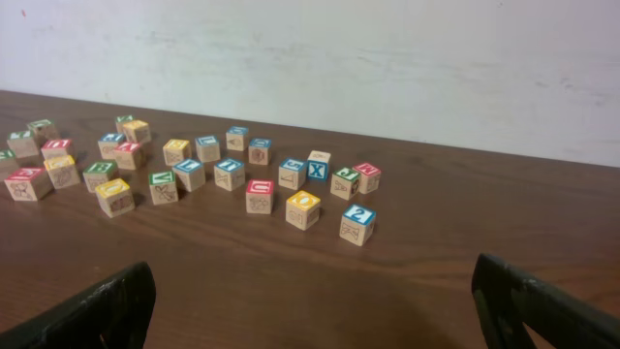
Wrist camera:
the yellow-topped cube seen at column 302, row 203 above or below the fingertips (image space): above
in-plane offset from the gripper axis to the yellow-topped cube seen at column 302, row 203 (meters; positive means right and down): [-0.01, 0.11]
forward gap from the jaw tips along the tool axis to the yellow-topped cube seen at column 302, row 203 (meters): 0.24
